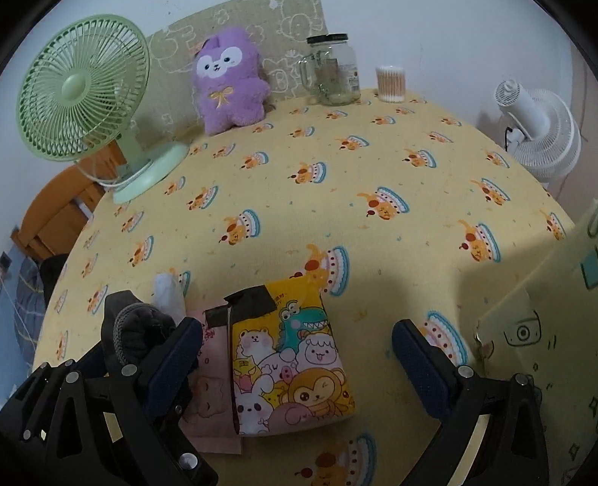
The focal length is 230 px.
estimated depth of point (202,243) (centimeters): 18.8
estimated depth of point (347,411) (centimeters): 7.3
estimated depth of point (215,239) (centimeters): 18.7
estimated depth of point (393,408) (centimeters): 8.4
estimated depth of point (135,118) (centimeters): 40.3
